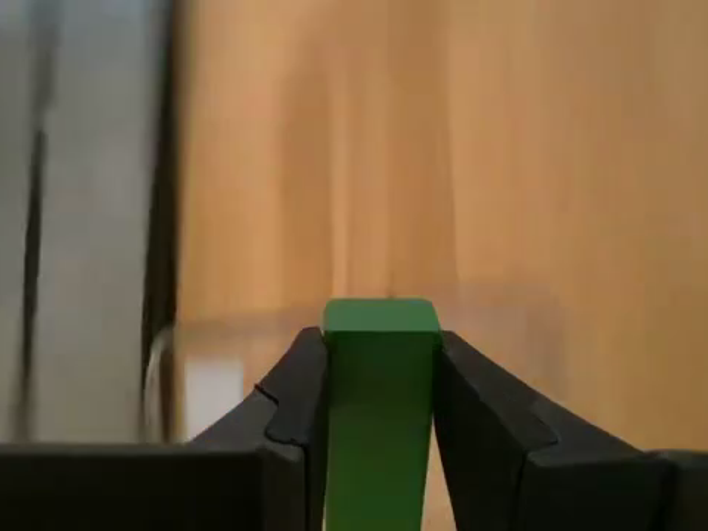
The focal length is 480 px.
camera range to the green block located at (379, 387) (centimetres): 9.9
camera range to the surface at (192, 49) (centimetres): 51.6
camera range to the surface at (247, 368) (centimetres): 41.0
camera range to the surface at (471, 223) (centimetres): 38.9
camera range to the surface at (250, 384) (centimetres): 40.5
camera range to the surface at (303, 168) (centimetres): 44.9
